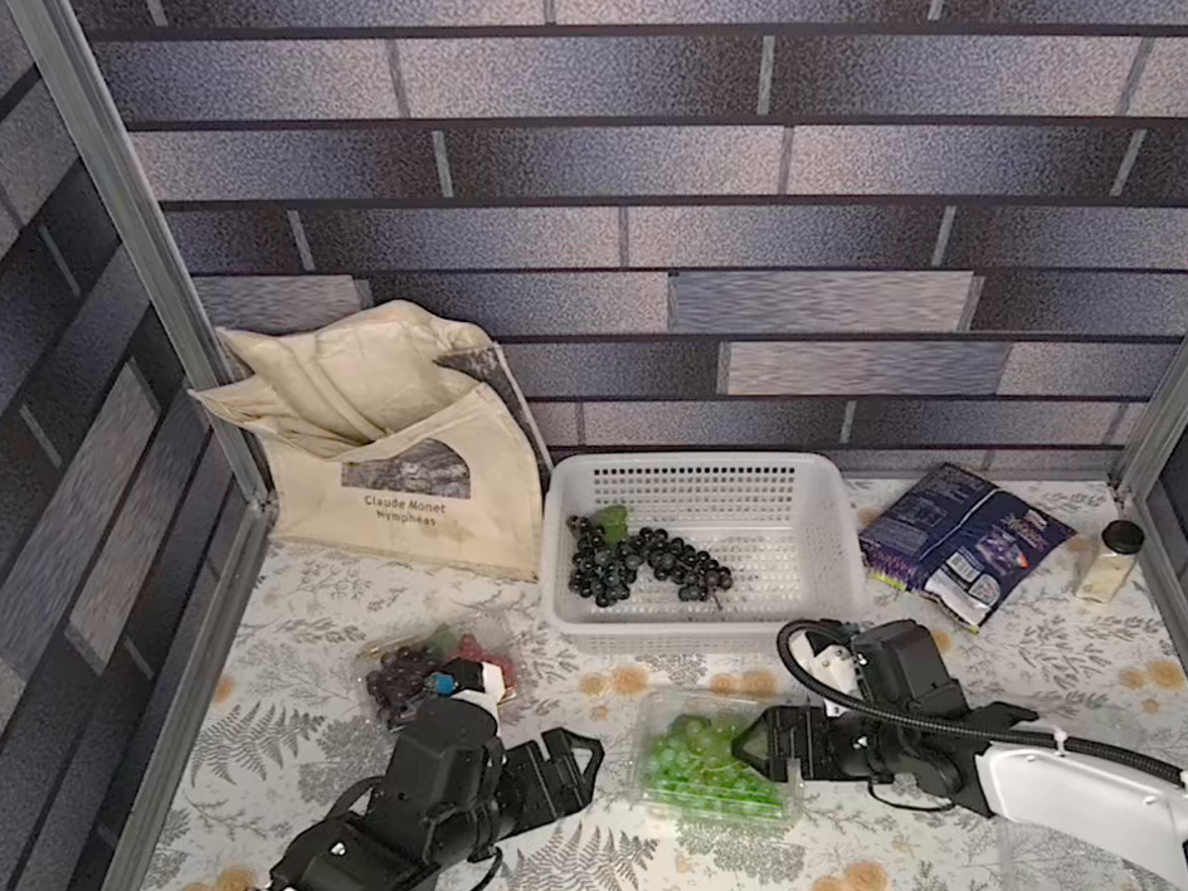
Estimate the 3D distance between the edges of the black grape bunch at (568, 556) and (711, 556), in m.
0.178
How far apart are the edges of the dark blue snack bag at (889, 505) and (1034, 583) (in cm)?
19.7
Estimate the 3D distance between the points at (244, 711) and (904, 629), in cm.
71.8
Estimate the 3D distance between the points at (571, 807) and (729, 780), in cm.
22.9
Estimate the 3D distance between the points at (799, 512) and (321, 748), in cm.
62.2
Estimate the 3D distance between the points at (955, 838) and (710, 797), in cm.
25.5
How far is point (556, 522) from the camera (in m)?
1.059
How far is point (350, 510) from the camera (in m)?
1.143
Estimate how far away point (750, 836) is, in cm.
92.0
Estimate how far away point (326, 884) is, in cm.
55.5
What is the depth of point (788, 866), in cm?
90.2
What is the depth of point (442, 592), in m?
1.121
